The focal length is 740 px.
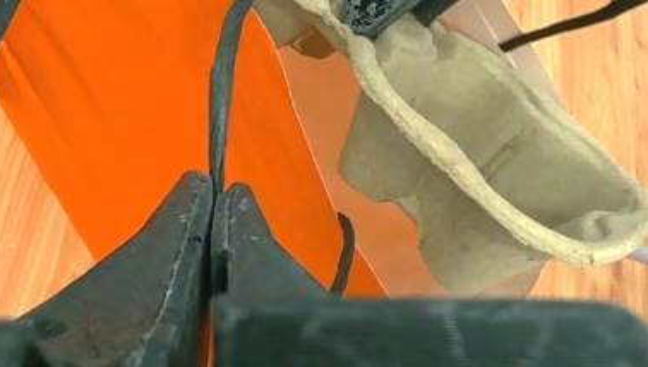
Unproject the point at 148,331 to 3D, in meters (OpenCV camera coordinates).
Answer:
(-0.018, 0.015, 0.075)

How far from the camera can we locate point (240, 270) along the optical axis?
9.6 cm

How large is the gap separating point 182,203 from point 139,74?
0.17m

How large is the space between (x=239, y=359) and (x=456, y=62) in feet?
0.85

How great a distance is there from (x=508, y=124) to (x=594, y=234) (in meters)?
0.05

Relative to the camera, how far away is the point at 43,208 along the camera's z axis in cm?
43.3

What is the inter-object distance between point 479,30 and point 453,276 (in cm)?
10.5

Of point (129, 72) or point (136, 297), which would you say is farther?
point (129, 72)

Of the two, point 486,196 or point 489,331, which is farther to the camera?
point 486,196

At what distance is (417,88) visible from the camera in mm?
267

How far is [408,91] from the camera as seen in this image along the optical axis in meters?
0.26

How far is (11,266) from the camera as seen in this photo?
416 mm

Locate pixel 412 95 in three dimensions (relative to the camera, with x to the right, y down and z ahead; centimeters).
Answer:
(3.1, -3.2, 26.5)

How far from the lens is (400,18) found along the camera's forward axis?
0.24 meters

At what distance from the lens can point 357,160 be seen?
0.817 feet

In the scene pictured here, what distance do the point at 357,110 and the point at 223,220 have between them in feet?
0.43

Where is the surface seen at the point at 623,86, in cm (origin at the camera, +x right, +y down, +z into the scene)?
(31.4, -10.5, 80.7)

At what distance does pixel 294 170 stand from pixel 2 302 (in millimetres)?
257

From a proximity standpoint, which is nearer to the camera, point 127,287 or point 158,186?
point 127,287

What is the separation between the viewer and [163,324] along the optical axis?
79 millimetres

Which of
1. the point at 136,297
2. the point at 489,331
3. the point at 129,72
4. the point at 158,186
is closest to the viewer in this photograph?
the point at 489,331

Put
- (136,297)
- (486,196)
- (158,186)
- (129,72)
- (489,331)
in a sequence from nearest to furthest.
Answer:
1. (489,331)
2. (136,297)
3. (486,196)
4. (129,72)
5. (158,186)

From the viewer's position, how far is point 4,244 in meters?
0.42
